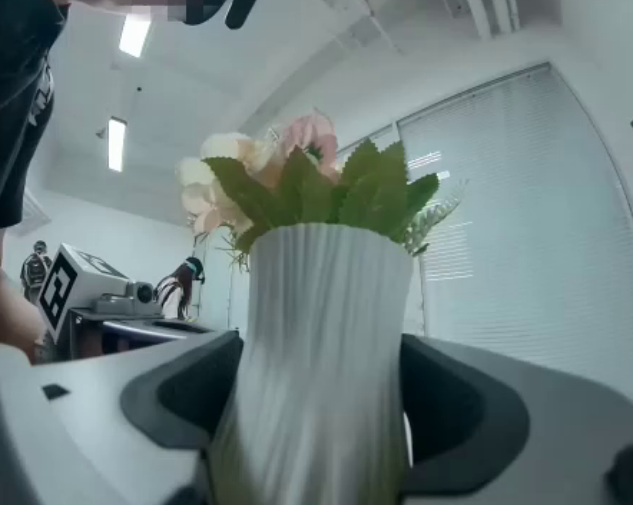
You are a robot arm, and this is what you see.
**What's the camera depth reading for the white ribbed vase near (320,324)? Reply in plain English.**
The distance between the lens and the white ribbed vase near (320,324) is 0.07 metres.

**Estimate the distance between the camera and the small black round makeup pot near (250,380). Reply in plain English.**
This photo doesn't show any small black round makeup pot.

